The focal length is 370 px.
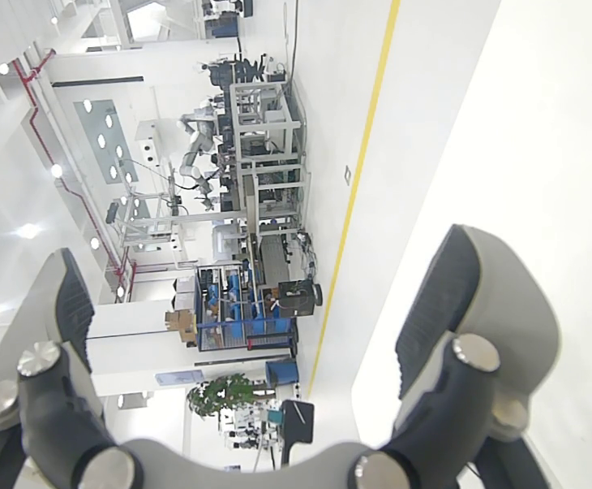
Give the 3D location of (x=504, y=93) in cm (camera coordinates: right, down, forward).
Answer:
(16.9, -12.7, 32.1)

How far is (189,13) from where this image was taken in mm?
5514

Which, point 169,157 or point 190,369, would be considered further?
point 169,157

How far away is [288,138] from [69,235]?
14.374 feet

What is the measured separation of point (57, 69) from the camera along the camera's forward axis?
5.49 m

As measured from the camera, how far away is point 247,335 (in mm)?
5486

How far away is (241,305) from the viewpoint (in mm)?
5296

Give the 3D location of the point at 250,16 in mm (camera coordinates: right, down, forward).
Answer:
(-743, -3612, 5468)

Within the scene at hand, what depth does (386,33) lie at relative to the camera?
197.2 cm

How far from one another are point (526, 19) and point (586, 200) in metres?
0.14

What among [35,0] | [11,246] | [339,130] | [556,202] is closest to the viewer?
[556,202]

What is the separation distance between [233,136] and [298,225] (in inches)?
51.61

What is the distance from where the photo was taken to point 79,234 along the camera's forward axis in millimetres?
5982

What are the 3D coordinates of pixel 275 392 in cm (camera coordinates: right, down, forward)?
(-38.2, 231.5, 581.0)

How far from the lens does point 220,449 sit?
21.270 feet

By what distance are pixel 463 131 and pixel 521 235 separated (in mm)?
118

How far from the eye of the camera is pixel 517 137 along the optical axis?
1.026ft

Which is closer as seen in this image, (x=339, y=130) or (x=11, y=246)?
(x=339, y=130)

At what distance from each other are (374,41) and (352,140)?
70.7 cm

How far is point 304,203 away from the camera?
4347mm

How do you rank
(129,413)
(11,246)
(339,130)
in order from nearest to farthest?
(339,130)
(11,246)
(129,413)

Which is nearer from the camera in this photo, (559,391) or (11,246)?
(559,391)

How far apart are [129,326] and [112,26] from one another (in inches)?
206.41
